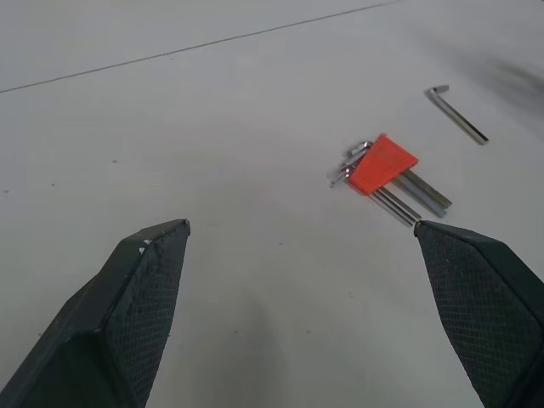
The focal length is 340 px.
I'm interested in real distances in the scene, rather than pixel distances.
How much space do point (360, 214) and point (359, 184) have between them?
0.77 inches

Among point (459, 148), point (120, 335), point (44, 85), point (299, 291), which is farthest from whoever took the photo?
point (459, 148)

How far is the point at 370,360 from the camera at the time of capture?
0.121 metres

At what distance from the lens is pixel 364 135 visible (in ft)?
0.749

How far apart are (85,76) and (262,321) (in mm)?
178

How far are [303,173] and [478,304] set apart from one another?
0.431ft

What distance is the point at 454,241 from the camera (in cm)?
8.1

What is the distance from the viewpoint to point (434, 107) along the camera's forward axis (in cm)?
26.9

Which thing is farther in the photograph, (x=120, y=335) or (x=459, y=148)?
(x=459, y=148)

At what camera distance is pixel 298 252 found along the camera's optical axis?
15.6cm

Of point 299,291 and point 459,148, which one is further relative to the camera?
point 459,148

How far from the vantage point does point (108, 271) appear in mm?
66

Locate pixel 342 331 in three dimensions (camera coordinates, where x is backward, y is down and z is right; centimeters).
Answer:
(-13.3, 5.0, 2.8)

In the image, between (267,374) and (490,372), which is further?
(267,374)

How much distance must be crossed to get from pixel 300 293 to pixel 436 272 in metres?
0.065

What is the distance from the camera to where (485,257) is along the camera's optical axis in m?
0.070

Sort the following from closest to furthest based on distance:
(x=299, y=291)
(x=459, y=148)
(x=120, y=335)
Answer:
(x=120, y=335) < (x=299, y=291) < (x=459, y=148)

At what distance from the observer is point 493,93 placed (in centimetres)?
30.9

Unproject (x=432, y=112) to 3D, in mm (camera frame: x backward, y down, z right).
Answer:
(-264, -74, 126)

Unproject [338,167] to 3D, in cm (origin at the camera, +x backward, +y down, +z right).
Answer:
(-20.4, -2.4, 4.0)

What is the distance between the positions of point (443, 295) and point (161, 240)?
0.236 ft

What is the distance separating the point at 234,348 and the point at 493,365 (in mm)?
83

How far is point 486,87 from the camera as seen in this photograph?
1.032ft
